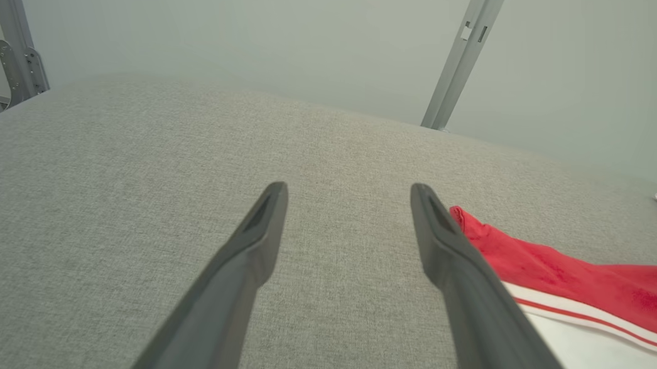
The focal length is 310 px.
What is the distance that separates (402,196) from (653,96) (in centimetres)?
90.4

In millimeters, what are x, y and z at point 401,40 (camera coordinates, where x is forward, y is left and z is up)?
(674, -164, 327)

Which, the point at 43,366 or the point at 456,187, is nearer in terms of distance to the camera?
the point at 43,366

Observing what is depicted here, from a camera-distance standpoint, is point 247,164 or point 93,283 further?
point 247,164

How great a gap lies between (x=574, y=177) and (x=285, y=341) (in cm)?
47.4

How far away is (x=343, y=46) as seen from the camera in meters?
0.688

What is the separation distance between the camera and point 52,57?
725 millimetres

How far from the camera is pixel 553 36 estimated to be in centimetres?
65.4

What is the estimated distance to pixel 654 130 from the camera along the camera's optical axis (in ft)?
2.527

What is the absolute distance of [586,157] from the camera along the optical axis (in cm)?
83.1

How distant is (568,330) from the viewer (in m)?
0.211

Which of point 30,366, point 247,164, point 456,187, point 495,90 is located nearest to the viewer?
point 30,366

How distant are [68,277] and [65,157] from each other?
0.435 feet

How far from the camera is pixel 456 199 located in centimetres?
31.1

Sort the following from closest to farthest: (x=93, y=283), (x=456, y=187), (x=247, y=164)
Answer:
1. (x=93, y=283)
2. (x=247, y=164)
3. (x=456, y=187)

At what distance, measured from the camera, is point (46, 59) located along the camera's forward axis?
729 mm

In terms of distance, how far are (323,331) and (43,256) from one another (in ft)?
0.598

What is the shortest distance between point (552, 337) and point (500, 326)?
0.205m

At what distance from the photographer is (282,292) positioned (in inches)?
7.98

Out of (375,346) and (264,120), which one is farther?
(264,120)

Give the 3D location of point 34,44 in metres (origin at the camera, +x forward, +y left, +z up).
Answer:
(0.706, 0.703, 0.334)

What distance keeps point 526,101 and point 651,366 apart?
70.6 cm

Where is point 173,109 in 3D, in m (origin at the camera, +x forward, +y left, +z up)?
(0.356, 0.181, 0.088)
